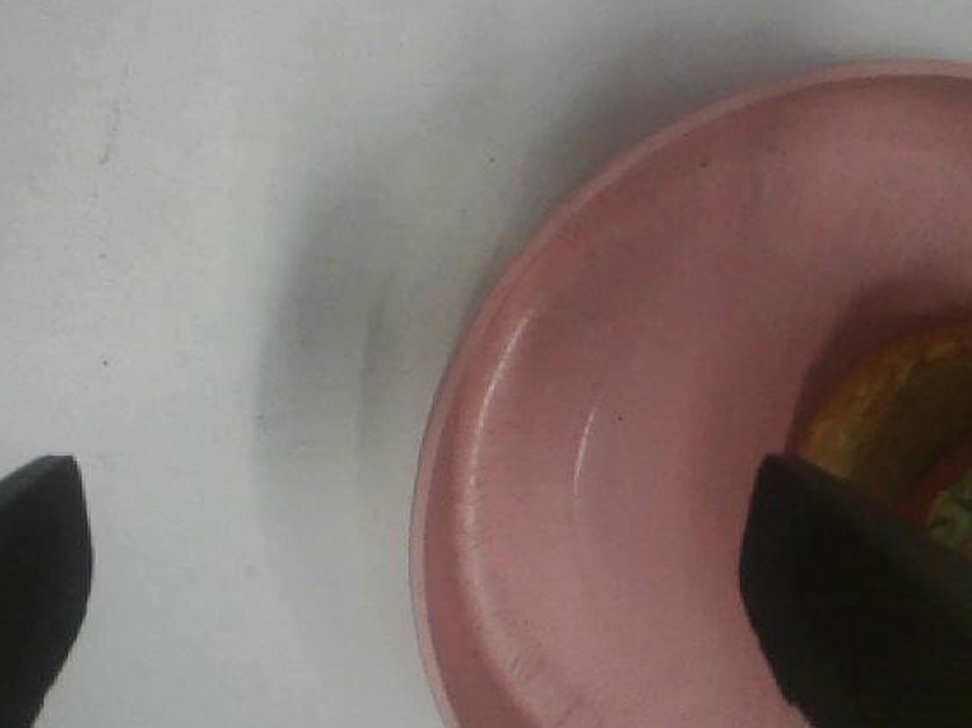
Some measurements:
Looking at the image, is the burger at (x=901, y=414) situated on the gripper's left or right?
right

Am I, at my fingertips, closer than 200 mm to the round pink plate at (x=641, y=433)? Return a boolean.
true

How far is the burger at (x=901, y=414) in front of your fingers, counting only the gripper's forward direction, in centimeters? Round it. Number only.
8

